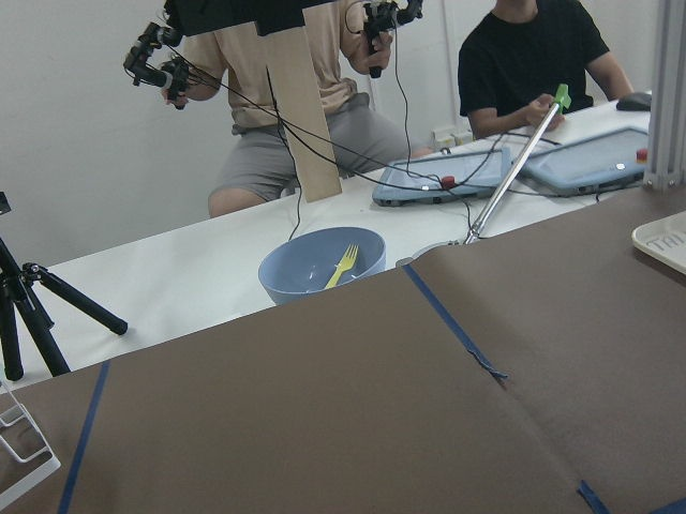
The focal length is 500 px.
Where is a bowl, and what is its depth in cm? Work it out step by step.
Location: (298, 268)
Edges: (259, 280), (383, 240)
Span in the image = √((383 - 259)² + (280 - 240)²) = 130 px
Actual span ≈ 19.6 cm
Depth = focal length · actual span / span in the image = 500 · 19.6 / 130 = 75.4 cm
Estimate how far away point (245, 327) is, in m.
0.618
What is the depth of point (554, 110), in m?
1.174
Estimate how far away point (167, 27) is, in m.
1.083
